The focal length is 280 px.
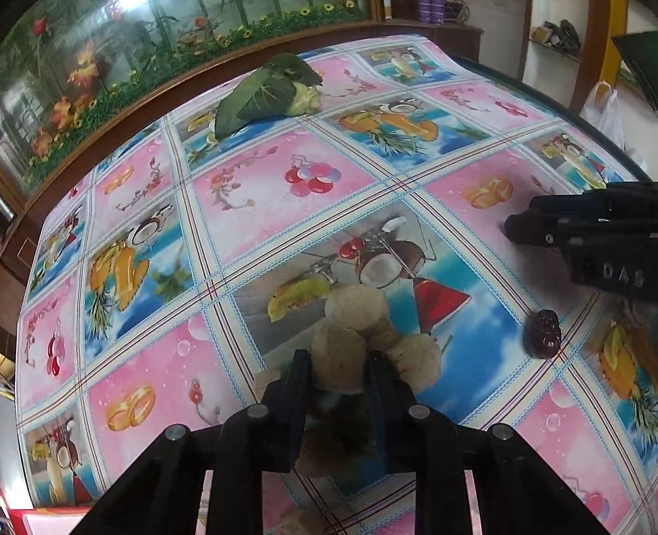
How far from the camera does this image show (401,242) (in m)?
0.16

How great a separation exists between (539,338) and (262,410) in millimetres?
126

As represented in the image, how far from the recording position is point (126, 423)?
0.12 meters

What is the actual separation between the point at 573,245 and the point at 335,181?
160mm

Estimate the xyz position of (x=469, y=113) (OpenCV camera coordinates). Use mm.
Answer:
(153, -174, 248)

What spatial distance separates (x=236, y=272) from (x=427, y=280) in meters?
0.11

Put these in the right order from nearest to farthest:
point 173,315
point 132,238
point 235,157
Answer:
1. point 173,315
2. point 132,238
3. point 235,157

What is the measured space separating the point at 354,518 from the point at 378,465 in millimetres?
29

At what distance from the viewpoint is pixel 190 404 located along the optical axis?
123 mm

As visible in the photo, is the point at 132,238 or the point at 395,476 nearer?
the point at 395,476

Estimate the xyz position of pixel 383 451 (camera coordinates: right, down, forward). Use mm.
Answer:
(14, 49, 62)

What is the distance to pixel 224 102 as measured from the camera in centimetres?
25.5

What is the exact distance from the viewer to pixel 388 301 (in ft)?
0.46

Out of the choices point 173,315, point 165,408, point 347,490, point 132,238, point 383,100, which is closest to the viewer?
point 347,490

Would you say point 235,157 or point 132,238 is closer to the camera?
point 132,238

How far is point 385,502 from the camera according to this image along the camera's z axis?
0.09 metres

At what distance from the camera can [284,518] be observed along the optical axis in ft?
0.26

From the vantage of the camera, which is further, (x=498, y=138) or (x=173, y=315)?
(x=498, y=138)

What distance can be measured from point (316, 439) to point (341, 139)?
0.23 metres

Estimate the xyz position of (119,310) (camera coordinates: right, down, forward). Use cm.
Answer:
(-16.1, 2.9, 16.7)

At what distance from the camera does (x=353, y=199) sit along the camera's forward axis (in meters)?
0.18

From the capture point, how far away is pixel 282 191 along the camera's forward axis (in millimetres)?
201

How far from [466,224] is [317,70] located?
12.62 inches
